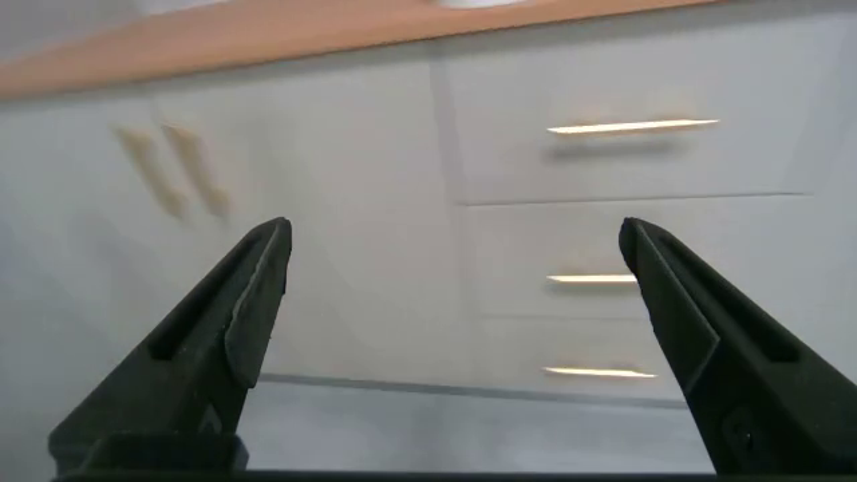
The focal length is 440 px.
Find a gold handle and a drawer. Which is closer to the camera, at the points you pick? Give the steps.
Gold handle: pixel (185, 141), depth: about 60.8 cm
Drawer: pixel (640, 67), depth: about 45.8 cm
Comparison: 45.8 < 60.8
Closer: drawer
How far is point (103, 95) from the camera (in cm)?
58.1
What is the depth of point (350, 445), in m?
0.891
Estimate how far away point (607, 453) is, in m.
0.819
